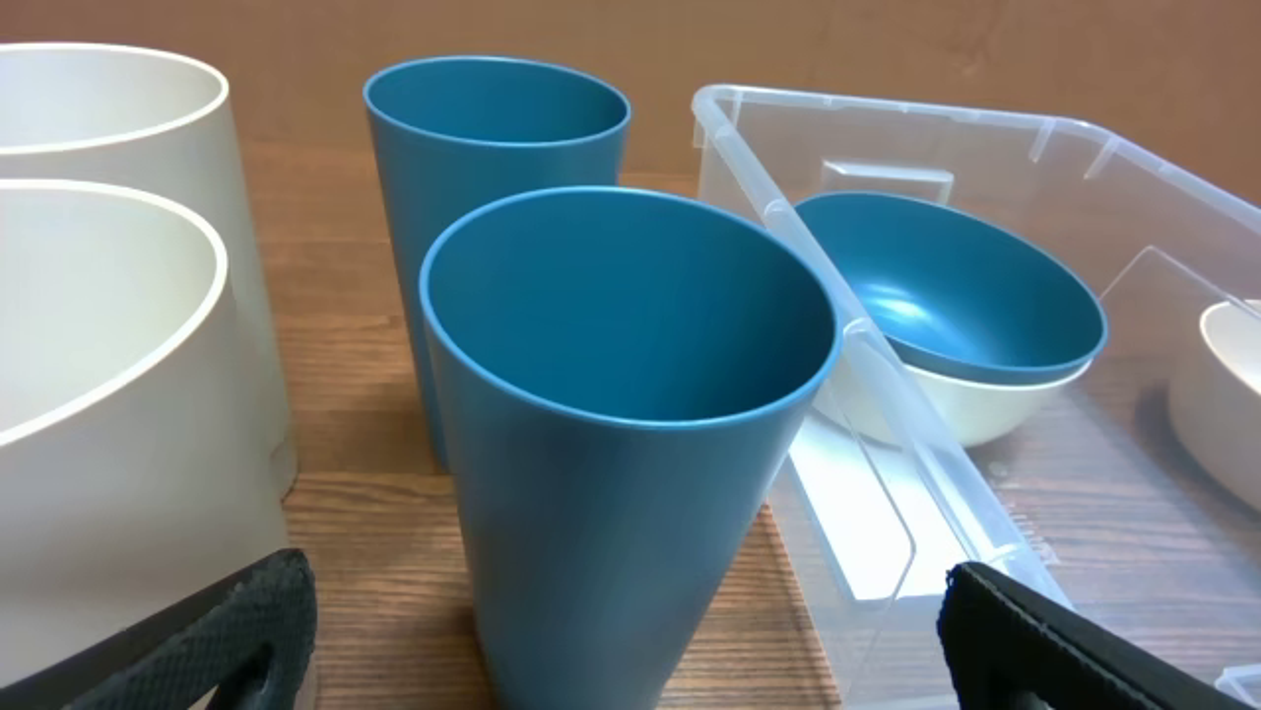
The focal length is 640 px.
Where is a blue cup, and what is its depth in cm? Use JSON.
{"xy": [633, 328], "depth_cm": 19.9}
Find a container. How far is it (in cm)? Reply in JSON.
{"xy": [1078, 503], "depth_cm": 33.3}
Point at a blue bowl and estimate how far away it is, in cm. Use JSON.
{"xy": [988, 314], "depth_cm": 36.9}
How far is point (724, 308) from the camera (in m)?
0.19
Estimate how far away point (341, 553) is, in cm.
26.0
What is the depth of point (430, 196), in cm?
20.0
